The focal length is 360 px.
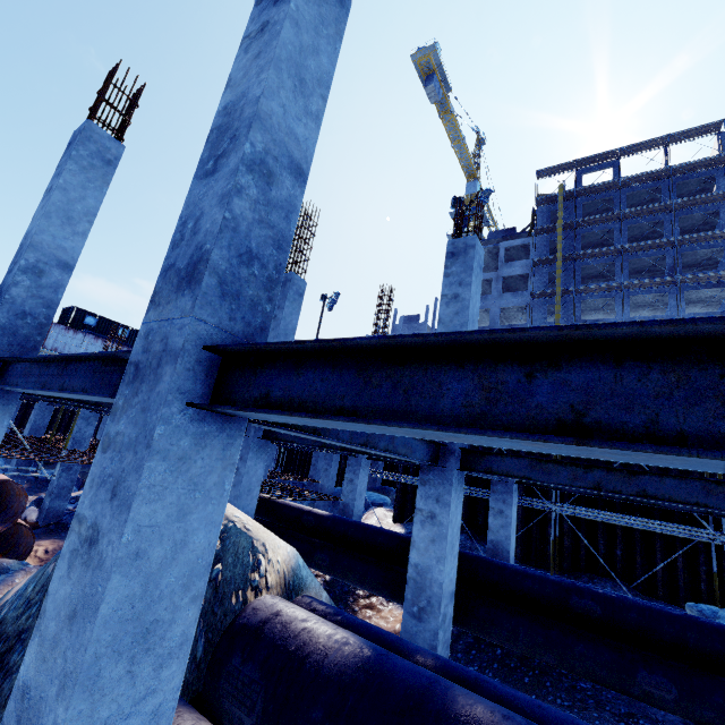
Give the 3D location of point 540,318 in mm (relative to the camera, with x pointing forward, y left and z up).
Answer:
(38875, -19134, 4677)

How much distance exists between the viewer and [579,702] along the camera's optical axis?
604 centimetres

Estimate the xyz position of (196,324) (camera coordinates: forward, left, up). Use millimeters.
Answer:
(2221, 1017, 232)

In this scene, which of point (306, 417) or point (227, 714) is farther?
point (227, 714)

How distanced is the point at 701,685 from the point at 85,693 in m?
7.80

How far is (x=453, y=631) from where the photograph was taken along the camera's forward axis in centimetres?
829

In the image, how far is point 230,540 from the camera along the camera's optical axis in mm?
4266

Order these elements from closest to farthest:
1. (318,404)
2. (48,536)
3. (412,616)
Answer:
(318,404) < (412,616) < (48,536)

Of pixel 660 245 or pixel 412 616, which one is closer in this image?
pixel 412 616

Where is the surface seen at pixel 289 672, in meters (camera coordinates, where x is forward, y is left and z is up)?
(2.67, 0.54, -2.28)

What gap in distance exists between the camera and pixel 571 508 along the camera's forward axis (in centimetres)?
1166

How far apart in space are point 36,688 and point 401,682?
2097 millimetres

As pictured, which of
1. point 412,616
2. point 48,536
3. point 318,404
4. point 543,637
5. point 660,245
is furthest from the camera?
point 660,245

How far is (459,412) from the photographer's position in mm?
1413

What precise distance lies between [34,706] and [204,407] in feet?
5.46

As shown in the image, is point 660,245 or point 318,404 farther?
point 660,245

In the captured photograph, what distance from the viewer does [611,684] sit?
5727 mm

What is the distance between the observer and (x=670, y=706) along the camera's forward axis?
5320 mm

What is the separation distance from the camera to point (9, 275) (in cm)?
540

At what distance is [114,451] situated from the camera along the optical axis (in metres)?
2.18

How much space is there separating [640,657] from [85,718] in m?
7.55

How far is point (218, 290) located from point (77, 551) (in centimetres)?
170

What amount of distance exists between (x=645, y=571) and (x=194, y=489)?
14.6 m
